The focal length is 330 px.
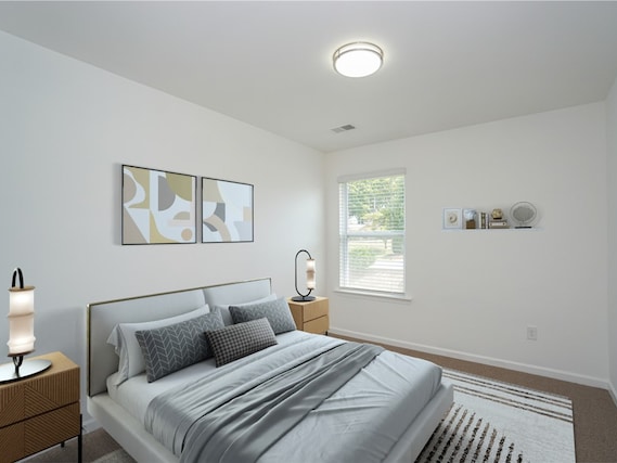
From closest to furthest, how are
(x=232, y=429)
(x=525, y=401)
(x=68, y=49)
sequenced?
(x=232, y=429) < (x=68, y=49) < (x=525, y=401)

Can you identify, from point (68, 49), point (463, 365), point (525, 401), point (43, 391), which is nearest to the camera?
point (43, 391)

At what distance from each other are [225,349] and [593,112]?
13.0 ft

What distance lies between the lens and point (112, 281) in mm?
2637

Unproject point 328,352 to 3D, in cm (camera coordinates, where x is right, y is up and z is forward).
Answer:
(16, -95, 256)

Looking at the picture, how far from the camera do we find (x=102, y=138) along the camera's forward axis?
259 cm

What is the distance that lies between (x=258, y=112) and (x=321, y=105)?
0.67 meters

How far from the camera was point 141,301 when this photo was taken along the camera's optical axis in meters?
2.64

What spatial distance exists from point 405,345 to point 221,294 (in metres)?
2.45

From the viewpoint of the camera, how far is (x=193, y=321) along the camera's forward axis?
257 centimetres

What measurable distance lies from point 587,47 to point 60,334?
13.6ft

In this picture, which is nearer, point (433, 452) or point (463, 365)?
point (433, 452)

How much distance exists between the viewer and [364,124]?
12.2ft

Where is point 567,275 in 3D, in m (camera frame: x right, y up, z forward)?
(2.60, -0.45, 3.20)

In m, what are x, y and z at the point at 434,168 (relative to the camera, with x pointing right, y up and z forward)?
(1.56, 0.78, 4.00)

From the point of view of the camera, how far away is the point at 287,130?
396 centimetres

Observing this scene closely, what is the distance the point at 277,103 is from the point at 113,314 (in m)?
2.28

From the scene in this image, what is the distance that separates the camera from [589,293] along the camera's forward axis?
3.10 metres

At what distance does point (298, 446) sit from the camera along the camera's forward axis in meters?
1.51

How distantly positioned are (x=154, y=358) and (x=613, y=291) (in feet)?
12.4

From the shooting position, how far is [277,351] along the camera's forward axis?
2598 millimetres

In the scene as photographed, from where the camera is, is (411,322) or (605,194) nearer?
(605,194)
